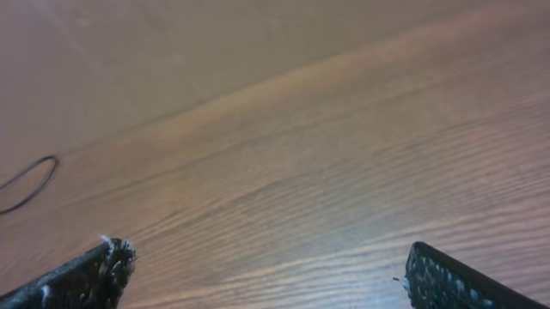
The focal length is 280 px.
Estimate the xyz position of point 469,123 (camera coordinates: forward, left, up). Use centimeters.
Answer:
(36.8, -26.2, 4.0)

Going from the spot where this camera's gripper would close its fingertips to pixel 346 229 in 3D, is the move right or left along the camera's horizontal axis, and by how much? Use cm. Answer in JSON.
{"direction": "right", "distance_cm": 8.9}

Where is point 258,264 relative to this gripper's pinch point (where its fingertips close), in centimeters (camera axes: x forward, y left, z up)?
(24.4, 1.7, -10.1)

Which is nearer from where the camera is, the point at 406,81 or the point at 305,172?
the point at 305,172

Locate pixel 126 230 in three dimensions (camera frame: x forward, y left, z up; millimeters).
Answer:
(437, 230, -122)

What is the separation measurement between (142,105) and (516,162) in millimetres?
623

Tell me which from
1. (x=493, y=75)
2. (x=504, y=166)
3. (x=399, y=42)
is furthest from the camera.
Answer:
(x=399, y=42)

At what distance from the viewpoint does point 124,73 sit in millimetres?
525

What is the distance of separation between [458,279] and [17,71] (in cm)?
68.0

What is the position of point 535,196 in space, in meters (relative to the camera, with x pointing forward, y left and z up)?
(0.291, -0.278, -0.046)

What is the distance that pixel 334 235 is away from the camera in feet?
1.090

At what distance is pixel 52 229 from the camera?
49.0cm

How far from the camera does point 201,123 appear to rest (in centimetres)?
54.8

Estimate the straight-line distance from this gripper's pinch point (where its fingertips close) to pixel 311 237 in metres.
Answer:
0.258

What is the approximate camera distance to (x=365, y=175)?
1.207 ft

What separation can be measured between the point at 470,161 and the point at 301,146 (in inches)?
8.67

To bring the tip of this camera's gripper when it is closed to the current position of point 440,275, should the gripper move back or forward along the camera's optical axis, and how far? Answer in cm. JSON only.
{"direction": "back", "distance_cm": 1.8}

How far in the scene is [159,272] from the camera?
1.224ft

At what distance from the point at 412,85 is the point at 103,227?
0.551m

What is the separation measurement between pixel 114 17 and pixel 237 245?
0.414 meters

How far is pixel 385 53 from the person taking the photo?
507 mm

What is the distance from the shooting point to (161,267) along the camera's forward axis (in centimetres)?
37.7

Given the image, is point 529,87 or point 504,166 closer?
point 504,166

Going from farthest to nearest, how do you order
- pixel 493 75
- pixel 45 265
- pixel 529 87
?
pixel 45 265
pixel 493 75
pixel 529 87

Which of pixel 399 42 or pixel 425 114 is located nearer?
pixel 425 114

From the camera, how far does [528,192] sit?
296 mm

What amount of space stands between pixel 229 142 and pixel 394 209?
28.6 cm
